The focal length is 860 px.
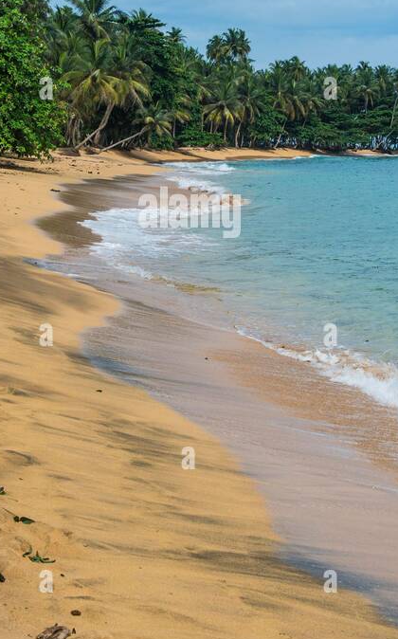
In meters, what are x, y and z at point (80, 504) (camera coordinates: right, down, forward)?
(-0.74, 1.14, 5.43)

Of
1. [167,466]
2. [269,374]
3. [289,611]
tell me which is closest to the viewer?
[289,611]

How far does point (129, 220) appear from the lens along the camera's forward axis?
30.0 m

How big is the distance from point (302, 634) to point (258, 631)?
0.24 meters

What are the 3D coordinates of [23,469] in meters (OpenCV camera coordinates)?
(-1.16, 0.98, 5.75)

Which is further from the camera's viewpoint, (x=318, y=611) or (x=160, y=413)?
(x=160, y=413)

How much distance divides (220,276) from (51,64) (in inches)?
1994

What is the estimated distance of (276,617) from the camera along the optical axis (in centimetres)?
453

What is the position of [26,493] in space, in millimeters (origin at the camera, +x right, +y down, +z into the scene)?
(-1061, 1060, 5374)

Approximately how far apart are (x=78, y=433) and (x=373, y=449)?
2.99 metres

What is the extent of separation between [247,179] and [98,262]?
156 feet

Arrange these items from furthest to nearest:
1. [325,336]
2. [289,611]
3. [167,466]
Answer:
[325,336] → [167,466] → [289,611]

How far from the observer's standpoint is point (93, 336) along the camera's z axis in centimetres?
1132

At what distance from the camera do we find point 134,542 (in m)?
5.09

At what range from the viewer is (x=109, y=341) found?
11195mm

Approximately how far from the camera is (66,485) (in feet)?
18.7

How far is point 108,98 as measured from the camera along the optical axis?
221 ft

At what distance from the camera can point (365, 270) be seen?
71.5ft

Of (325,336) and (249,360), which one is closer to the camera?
(249,360)

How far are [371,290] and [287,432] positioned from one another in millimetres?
10752

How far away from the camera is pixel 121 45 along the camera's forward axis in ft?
234

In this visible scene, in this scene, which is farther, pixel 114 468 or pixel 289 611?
pixel 114 468

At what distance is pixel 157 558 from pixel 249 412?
13.6 ft
